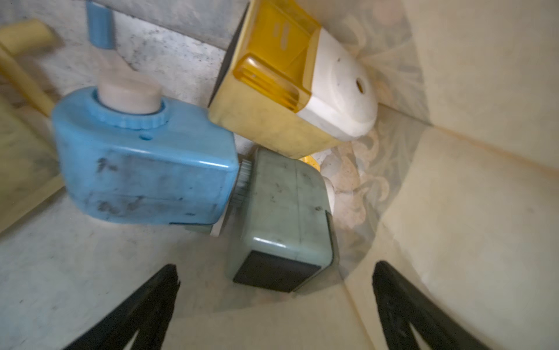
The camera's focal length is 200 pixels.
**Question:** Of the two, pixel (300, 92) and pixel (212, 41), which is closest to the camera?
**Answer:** pixel (300, 92)

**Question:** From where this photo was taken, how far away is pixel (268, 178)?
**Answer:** 13.3cm

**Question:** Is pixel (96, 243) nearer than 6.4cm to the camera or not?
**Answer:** nope

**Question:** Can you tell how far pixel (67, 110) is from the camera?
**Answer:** 8.6cm

